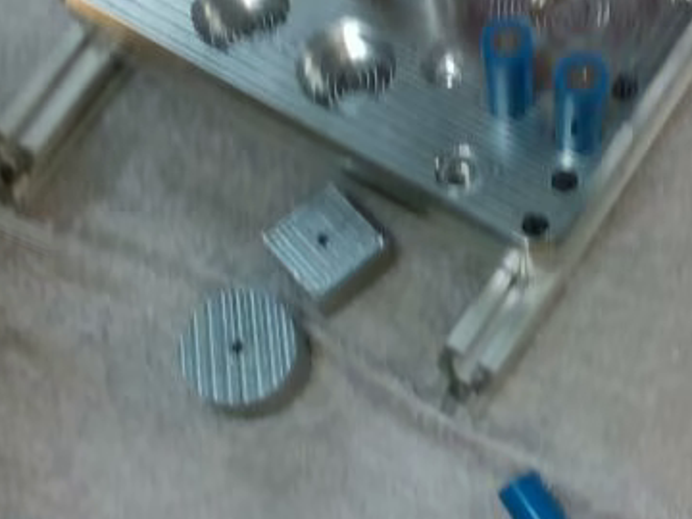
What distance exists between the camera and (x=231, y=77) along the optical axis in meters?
0.485

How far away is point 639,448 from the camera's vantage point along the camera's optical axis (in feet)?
1.529

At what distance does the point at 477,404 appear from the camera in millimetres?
476

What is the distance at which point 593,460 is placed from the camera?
0.467 metres

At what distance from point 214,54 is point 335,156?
0.066m

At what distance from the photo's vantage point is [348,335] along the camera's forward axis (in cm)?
50.1

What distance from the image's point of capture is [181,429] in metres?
0.498

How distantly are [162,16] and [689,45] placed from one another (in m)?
0.216

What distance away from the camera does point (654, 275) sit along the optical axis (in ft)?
1.605

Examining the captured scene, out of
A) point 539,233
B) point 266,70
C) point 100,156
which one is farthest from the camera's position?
point 100,156

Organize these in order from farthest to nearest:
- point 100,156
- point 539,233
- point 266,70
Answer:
point 100,156 > point 266,70 > point 539,233

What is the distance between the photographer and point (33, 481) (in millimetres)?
500

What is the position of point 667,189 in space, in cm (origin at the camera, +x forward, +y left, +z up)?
(50.1, -13.9, 3.1)

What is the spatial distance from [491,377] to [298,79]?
0.143 meters

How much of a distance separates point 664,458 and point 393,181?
15.6 cm

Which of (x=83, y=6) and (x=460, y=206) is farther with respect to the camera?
(x=83, y=6)

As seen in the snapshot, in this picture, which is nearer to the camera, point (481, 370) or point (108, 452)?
point (481, 370)

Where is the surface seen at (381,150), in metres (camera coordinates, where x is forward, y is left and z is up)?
(0.464, -0.014, 0.043)

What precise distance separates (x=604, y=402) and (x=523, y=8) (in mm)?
164

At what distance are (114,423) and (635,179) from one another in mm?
247

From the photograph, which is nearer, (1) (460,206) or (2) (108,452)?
(1) (460,206)

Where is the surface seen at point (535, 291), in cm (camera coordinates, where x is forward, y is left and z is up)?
(47.1, -7.7, -1.3)

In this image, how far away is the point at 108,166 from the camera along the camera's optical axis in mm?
545
